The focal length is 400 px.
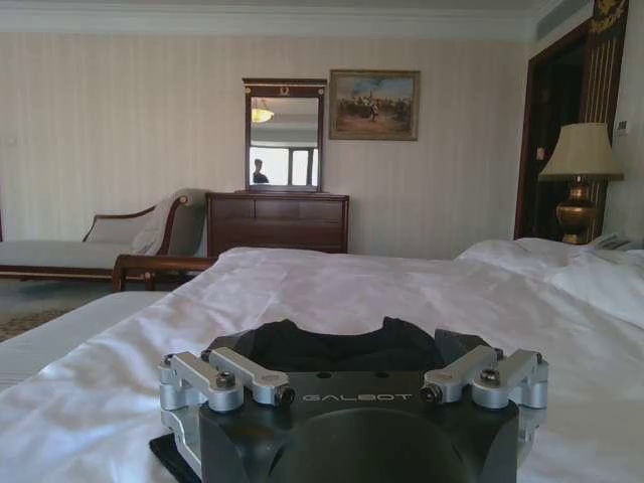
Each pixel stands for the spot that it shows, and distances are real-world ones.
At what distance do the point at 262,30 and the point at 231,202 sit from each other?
1584 millimetres

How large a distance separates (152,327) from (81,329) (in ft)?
2.073

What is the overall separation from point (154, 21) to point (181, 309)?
3.563 meters

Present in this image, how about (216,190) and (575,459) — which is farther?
(216,190)

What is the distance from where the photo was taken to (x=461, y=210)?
362.3 centimetres

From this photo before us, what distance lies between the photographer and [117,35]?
137.40 inches

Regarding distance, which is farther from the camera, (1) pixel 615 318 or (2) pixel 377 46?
(2) pixel 377 46

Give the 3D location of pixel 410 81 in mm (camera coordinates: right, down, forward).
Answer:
(768, -1468, 3486)

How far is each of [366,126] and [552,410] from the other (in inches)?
130.78

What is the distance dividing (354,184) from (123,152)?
2.144m

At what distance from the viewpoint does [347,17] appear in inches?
135.28

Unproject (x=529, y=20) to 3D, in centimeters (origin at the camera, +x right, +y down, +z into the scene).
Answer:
(178.4, -195.7, 339.0)

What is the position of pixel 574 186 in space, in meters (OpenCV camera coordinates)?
(1.487, -0.359, 2.330)

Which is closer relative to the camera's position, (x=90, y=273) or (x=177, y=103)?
(x=90, y=273)

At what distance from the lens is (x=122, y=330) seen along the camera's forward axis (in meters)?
0.717

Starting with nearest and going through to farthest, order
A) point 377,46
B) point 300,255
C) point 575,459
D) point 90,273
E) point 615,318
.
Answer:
point 575,459 → point 615,318 → point 300,255 → point 90,273 → point 377,46

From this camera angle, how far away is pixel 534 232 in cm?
348.1

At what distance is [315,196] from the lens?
316.1 centimetres

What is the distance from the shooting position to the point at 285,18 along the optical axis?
3448 millimetres

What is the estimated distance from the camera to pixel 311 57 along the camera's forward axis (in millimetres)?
3488

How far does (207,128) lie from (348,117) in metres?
1.276

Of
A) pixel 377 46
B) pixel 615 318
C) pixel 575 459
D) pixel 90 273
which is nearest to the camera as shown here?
pixel 575 459

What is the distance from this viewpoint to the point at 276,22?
11.329ft
